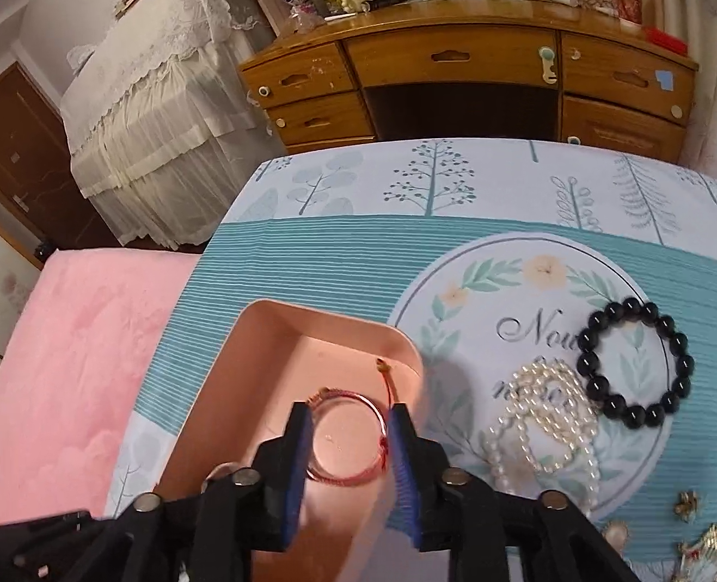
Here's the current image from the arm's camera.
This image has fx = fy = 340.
Q: How far off is the spot at column 479, row 379 from whoever took this picture?
(A) 18 centimeters (B) 10 centimeters (C) 35 centimeters (D) 65 centimeters
A: A
Q: Report the depth value at the spot at column 159, row 355.
(A) 10 centimeters (B) 17 centimeters (C) 28 centimeters
A: C
Q: How long would a straight line from the spot at column 350, row 118 to the spot at column 159, row 355 be?
(A) 227 centimeters (B) 49 centimeters (C) 137 centimeters (D) 82 centimeters
A: D
Q: From the camera's point of view, which is nearer: the spot at column 350, row 118 or the spot at column 289, row 484?
(A) the spot at column 289, row 484 (B) the spot at column 350, row 118
A: A
